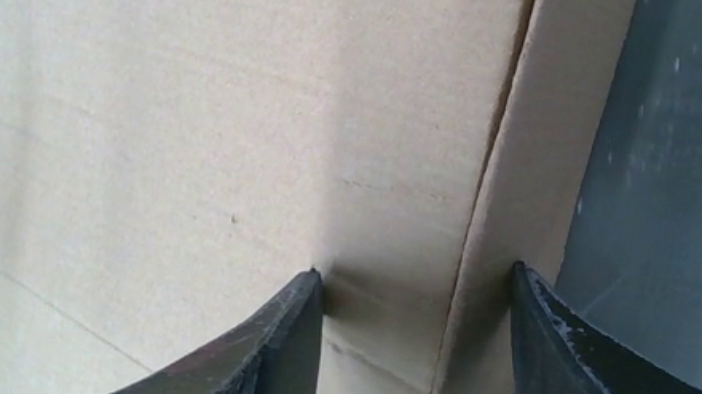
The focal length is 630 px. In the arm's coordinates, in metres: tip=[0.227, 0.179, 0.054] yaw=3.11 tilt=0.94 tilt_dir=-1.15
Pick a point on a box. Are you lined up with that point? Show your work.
Box: pixel (246, 48)
Going straight down, the gripper lands at: (419, 281)
Gap right in the image: about -0.048 m
Gap up in the image: about 0.058 m
Image right, in the arm's axes = (cos(yaw), sin(yaw)) = (cos(3.11), sin(3.11)) = (-1.000, 0.032)
Image up, in the arm's axes = (-sin(yaw), cos(yaw)) = (-0.032, -1.000)
Move = gap right * image right + gap up * image up = -0.048 * (-1.000, 0.032) + 0.058 * (-0.032, -1.000) = (0.046, -0.060) m
Target = tip + move = (0.227, 0.179) + (0.046, -0.060) = (0.273, 0.119) m
Distance to move = sqrt(0.046^2 + (-0.060)^2) = 0.076 m
Lined up (within 0.02 m)? 0.076 >= 0.02, so no
